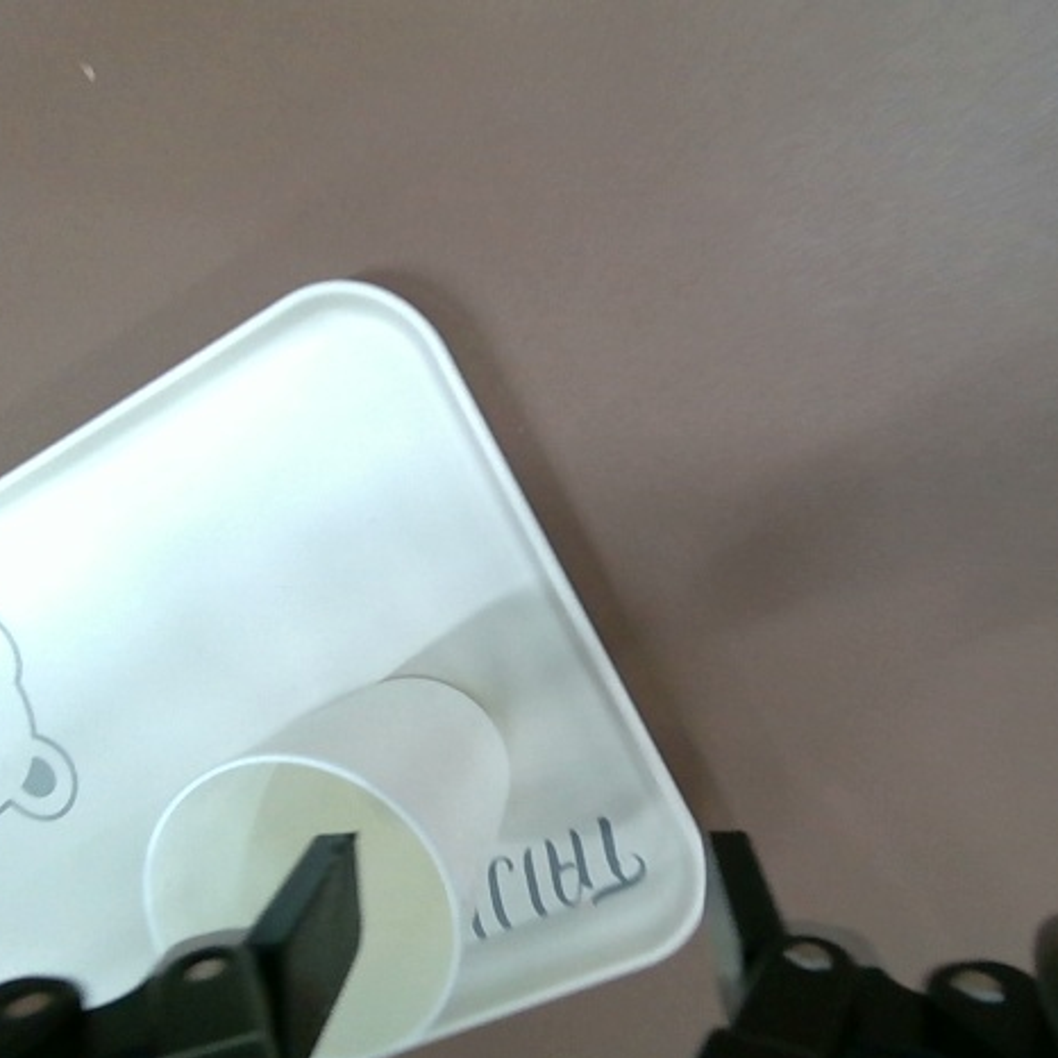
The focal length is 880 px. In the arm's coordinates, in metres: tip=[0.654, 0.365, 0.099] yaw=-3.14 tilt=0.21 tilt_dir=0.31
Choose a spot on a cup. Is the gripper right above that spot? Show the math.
Cup: pixel (398, 766)
Where the gripper would land: (612, 697)
Offset right in the picture ≈ -0.038 m
Offset up in the picture ≈ 0.005 m (as if seen from straight overhead; perspective puts the point's pixel below the landing spot)
Picture right, in the arm's axes = (cos(yaw), sin(yaw)) = (cos(-3.14), sin(-3.14)) = (-1.000, -0.002)
Picture up, in the arm's axes = (-sin(yaw), cos(yaw)) = (0.002, -1.000)
Move = offset right * picture right + offset up * picture up = -0.038 * (-1.000, -0.002) + 0.005 * (0.002, -1.000) = (0.038, -0.005) m
Goal = tip + move = (0.654, 0.365) + (0.038, -0.005) = (0.692, 0.360) m
Distance to move = sqrt(0.038^2 + (-0.005)^2) = 0.038 m
Lined up (within 0.02 m)? 0.038 >= 0.02, so no
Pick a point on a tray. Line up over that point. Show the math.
Tray: pixel (289, 527)
Where the gripper would land: (612, 697)
Offset right in the picture ≈ -0.097 m
Offset up in the picture ≈ 0.048 m
Picture right, in the arm's axes = (cos(yaw), sin(yaw)) = (cos(-3.14), sin(-3.14)) = (-1.000, -0.002)
Picture up, in the arm's axes = (-sin(yaw), cos(yaw)) = (0.002, -1.000)
Move = offset right * picture right + offset up * picture up = -0.097 * (-1.000, -0.002) + 0.048 * (0.002, -1.000) = (0.097, -0.048) m
Goal = tip + move = (0.654, 0.365) + (0.097, -0.048) = (0.751, 0.317) m
Distance to move = sqrt(0.097^2 + (-0.048)^2) = 0.108 m
Lined up to begin with (within 0.02 m)? 0.108 >= 0.02, so no
